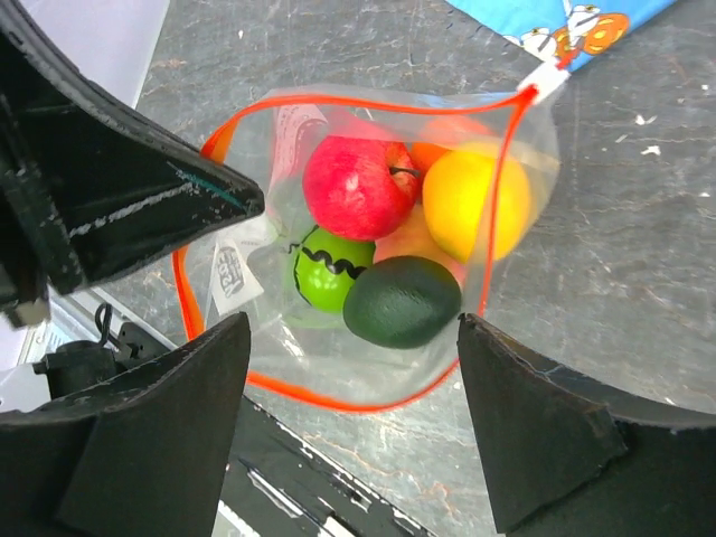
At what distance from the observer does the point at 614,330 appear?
0.317 metres

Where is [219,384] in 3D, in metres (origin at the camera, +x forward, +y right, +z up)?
(0.116, -0.037, -0.031)

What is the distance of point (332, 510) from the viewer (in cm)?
41.0

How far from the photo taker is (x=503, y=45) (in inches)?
14.57

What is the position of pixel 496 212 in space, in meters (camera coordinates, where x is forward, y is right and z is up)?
(0.253, 0.080, 0.034)

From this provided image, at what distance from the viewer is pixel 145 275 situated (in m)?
0.558

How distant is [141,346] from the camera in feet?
1.752

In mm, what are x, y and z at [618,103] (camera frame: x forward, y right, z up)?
(327, 197, 126)

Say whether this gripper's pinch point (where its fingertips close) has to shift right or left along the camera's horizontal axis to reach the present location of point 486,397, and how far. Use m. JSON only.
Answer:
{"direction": "right", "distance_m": 0.036}

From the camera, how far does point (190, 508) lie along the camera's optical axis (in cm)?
9.7

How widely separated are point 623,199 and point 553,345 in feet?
0.395

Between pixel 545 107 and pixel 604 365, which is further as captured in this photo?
pixel 545 107

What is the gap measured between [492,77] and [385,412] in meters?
0.308

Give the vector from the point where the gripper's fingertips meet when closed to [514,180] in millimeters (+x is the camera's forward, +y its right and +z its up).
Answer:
(103, 92, 69)

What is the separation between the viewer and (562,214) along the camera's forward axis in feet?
1.113

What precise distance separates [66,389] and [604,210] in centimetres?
47.5

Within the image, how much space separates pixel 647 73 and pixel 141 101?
1.921 ft

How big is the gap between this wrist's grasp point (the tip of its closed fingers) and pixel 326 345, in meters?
0.275

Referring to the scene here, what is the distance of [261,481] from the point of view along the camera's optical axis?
0.448 meters

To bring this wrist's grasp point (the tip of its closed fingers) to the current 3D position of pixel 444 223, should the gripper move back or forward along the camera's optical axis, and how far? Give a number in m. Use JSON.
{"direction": "forward", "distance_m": 0.118}

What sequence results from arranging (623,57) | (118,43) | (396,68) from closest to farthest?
(623,57) < (396,68) < (118,43)

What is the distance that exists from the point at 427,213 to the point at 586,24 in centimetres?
20.8

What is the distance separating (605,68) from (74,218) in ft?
1.209

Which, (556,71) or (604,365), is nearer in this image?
(604,365)

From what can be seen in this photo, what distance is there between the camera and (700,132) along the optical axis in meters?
0.302

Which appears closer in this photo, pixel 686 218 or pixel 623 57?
pixel 686 218

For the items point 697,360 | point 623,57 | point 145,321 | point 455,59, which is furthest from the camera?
point 145,321
